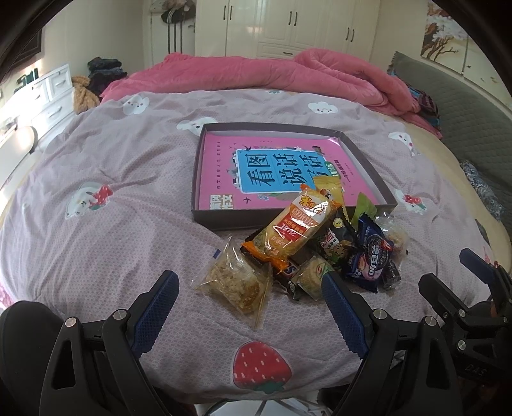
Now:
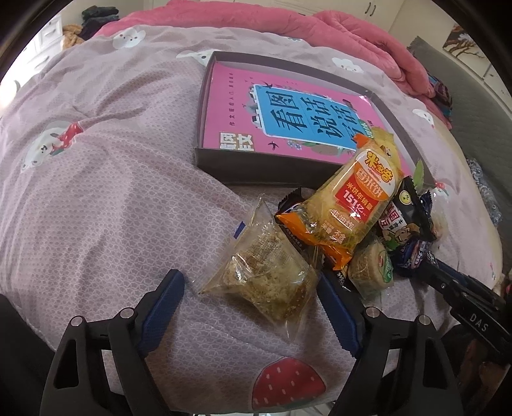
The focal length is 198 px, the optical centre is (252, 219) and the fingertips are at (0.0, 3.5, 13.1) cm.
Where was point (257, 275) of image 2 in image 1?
[224, 276]
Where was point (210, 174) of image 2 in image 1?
[202, 225]
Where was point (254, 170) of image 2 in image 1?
[230, 220]
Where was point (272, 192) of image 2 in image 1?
[243, 233]
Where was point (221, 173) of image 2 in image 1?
[210, 224]
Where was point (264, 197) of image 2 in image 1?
[236, 236]
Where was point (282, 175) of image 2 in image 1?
[249, 220]
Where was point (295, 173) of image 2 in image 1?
[257, 218]
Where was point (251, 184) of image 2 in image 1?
[230, 229]
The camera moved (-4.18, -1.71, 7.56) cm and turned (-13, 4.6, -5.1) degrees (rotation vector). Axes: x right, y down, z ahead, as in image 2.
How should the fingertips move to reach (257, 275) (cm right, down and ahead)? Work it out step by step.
Same point in image 1: (224, 276)
Lens distortion: small
Without the rotation = (224, 276) rotated by (13, -4.6, 5.1) degrees = (206, 227)
Shift in x = 206 - 257 = -51 px
Pixels from centre = 206 - 252 = -46 px
Depth = (focal length * move right - pixels from centre * move ahead) / shift = (198 * (-4.18) - (-46) * 7.56) / (-51) = (-827.64 - (-347.76)) / (-51) = -479.88 / (-51) = 9.4 cm
Right of the camera = (x - centre x) * depth / focal length = (257 - 252) * 9.4 / 198 = 0.2 cm
Down from the camera = (y - centre y) * depth / focal length = (275 - 219) * 9.4 / 198 = 2.7 cm
From the fingertips = (right, down, depth) - fingertips = (0.2, 2.7, 9.4) - (0.0, 3.5, 13.1) = (0.2, -0.8, -3.7) cm
Would the fingertips close on that exact spot? maybe
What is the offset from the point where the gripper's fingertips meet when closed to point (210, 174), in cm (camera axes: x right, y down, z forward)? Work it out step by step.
Same point in image 1: (202, 225)
Lens distortion: small
Without the rotation = (202, 225) rotated by (13, -4.6, 5.1) degrees = (185, 174)
Shift in x = 185 - 210 = -25 px
Pixels from centre = 185 - 252 = -67 px
Depth = (focal length * move right - pixels from centre * move ahead) / shift = (198 * (-4.18) - (-67) * 7.56) / (-25) = (-827.64 - (-506.52)) / (-25) = -321.12 / (-25) = 12.8 cm
Right of the camera = (x - centre x) * depth / focal length = (210 - 252) * 12.8 / 198 = -2.7 cm
Down from the camera = (y - centre y) * depth / focal length = (174 - 219) * 12.8 / 198 = -2.9 cm
From the fingertips = (right, down, depth) - fingertips = (-2.7, -2.9, 12.8) - (0.0, 3.5, 13.1) = (-2.7, -6.4, -0.3) cm
Would the fingertips close on that exact spot? no
